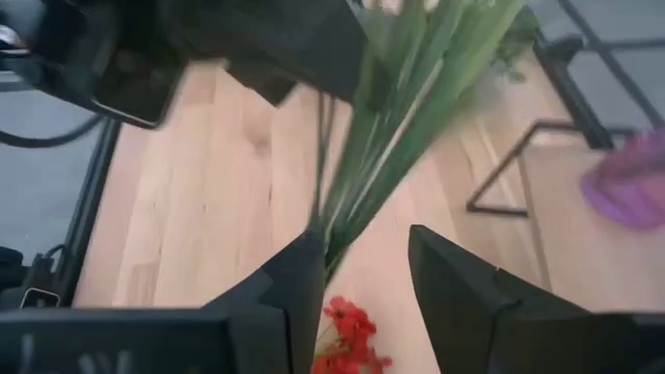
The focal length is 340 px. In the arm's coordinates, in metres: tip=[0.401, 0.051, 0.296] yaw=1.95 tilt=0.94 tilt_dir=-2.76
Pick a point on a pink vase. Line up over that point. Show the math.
Pink vase: pixel (624, 182)
Spot straight below the gripper: (344, 352)
Offset right in the picture ~ 0.228 m
Offset up in the picture ~ 0.107 m
Picture right, in the arm's axes = (cos(yaw), sin(yaw)) = (cos(1.95), sin(1.95)) = (-0.370, 0.929)
Picture up, in the arm's axes = (-sin(yaw), cos(yaw)) = (-0.929, -0.370)
Move = offset right * picture right + offset up * picture up = 0.228 * (-0.370, 0.929) + 0.107 * (-0.929, -0.370) = (-0.184, 0.172) m
Target = tip + move = (0.401, 0.051) + (-0.184, 0.172) = (0.217, 0.223) m
Length of the move = sqrt((-0.184)**2 + 0.172**2) = 0.252 m
Lined up already (within 0.02 m)? 0.252 >= 0.02, so no
